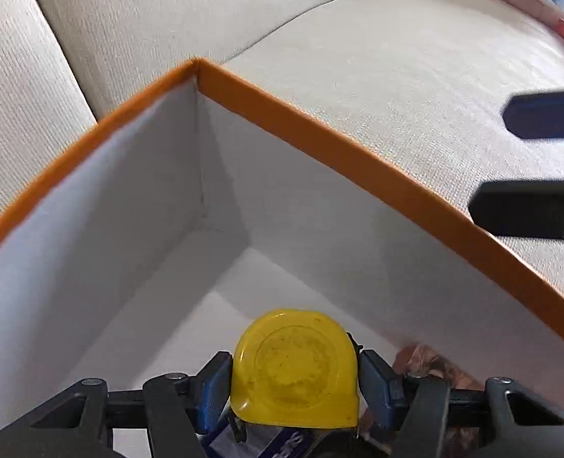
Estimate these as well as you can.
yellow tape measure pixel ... [294, 369]
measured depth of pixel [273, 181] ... 20.7 cm
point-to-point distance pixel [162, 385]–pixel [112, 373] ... 14.4 cm
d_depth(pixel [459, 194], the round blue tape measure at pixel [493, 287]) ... not visible
